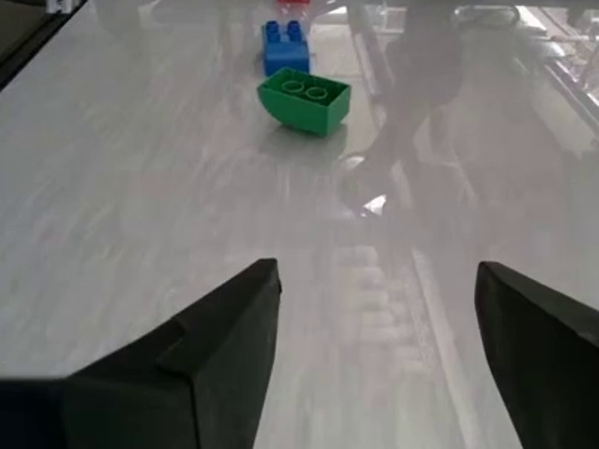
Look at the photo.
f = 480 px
- How long is the green block at pixel 304,98, measured along its longest visible side? Tell me briefly.
- I'd put the green block at pixel 304,98 at 5.4 centimetres.
- Let me know whether the green block at pixel 304,98 exceeds 8 centimetres in width. Reply YES or NO.
- NO.
- Could you check which is nearer to the camera, the green block at pixel 304,98 or the blue block at pixel 283,49? Tell me briefly.
- The green block is closer to the camera.
